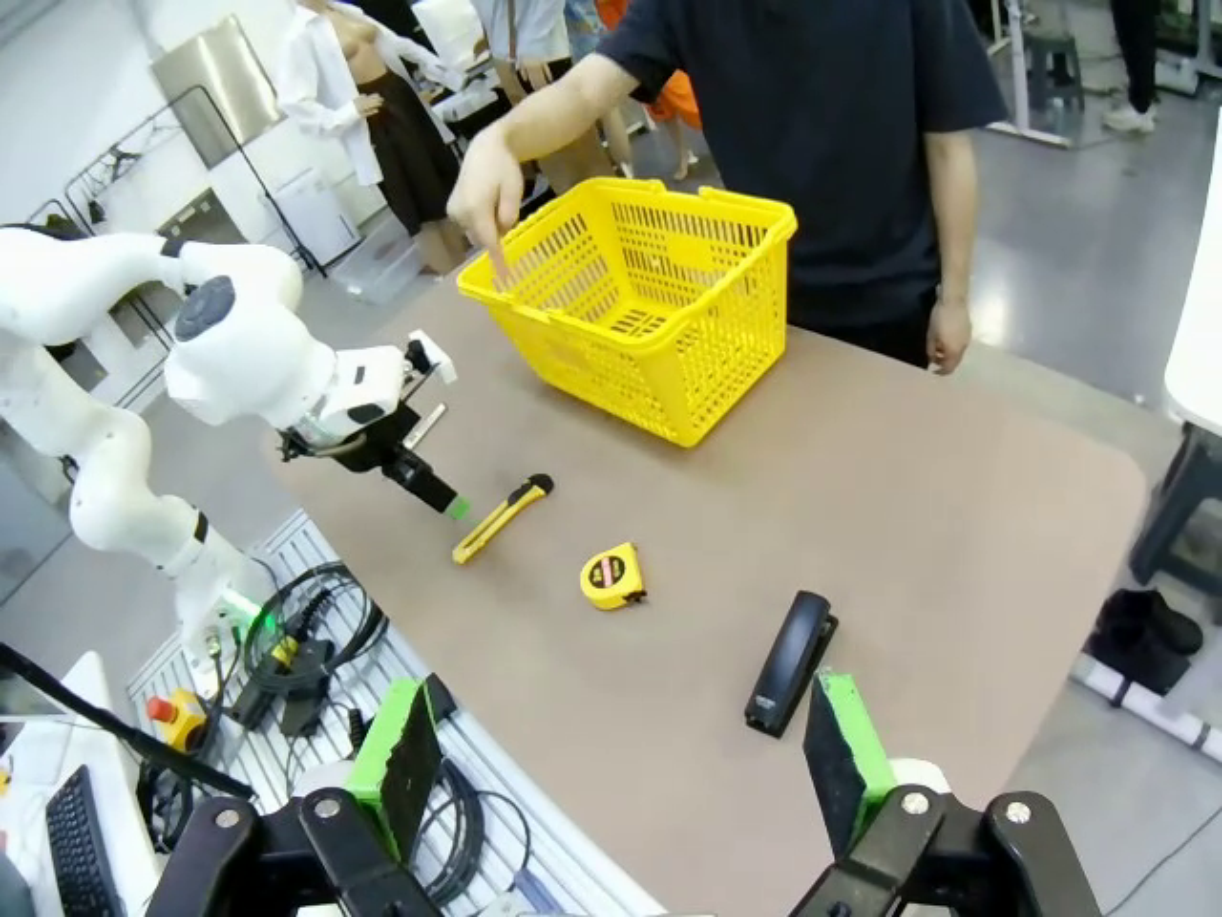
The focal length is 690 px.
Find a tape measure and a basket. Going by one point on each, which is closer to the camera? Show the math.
Tape measure: pixel (613, 583), depth ≈ 65.4 cm
Basket: pixel (638, 297), depth ≈ 97.0 cm
Comparison: 65.4 < 97.0
Closer: tape measure
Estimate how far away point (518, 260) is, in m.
0.858
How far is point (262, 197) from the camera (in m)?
3.708
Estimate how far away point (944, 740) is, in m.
0.476
